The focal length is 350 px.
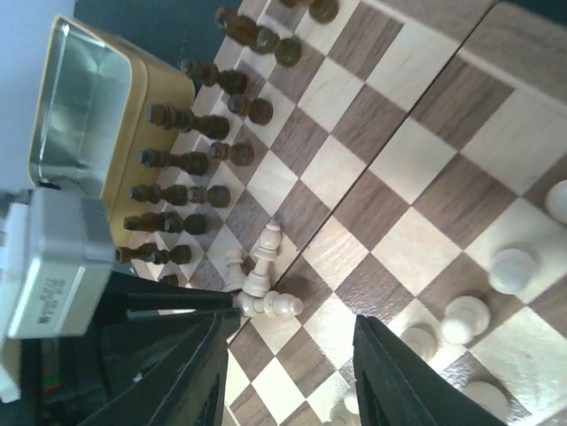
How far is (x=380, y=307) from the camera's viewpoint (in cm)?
17.0

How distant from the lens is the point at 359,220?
17.6 centimetres

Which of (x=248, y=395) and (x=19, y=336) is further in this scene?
(x=248, y=395)

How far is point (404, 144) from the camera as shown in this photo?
0.162 metres

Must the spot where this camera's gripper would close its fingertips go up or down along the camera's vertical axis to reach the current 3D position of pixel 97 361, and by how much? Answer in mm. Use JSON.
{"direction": "down", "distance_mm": 27}

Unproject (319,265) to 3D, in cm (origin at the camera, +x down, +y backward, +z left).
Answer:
(2.8, -19.1, -2.2)

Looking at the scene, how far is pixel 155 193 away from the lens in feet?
0.801

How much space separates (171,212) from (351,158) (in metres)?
0.158

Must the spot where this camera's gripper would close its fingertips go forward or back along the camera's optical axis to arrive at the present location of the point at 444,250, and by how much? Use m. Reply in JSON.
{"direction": "forward", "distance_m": 0.056}

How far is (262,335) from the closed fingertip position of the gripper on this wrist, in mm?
130

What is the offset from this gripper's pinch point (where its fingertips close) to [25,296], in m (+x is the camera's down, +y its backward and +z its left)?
(-0.008, -0.011, 0.082)

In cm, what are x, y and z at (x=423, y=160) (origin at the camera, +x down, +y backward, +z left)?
(-2.4, -15.6, -6.5)

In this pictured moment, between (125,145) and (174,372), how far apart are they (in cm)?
24.8

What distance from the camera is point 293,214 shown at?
0.201 metres

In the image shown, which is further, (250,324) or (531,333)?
(250,324)

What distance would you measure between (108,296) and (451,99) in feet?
0.603

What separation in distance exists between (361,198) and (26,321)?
14.5cm

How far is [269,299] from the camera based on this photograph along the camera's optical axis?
0.651 ft

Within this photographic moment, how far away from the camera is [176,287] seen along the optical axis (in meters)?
0.194

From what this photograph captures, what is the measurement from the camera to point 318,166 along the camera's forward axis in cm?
19.1

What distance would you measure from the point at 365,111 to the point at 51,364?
0.178 metres

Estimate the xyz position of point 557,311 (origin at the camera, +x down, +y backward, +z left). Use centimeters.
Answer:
(3.6, -12.8, -10.4)

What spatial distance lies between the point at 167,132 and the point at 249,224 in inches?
4.84

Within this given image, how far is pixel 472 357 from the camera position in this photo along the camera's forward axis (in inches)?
5.73

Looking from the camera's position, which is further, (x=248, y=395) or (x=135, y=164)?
(x=135, y=164)

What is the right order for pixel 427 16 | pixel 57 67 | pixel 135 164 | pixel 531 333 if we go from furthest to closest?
pixel 57 67 > pixel 135 164 > pixel 427 16 > pixel 531 333

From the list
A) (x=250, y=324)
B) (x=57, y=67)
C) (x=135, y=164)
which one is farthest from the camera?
(x=57, y=67)
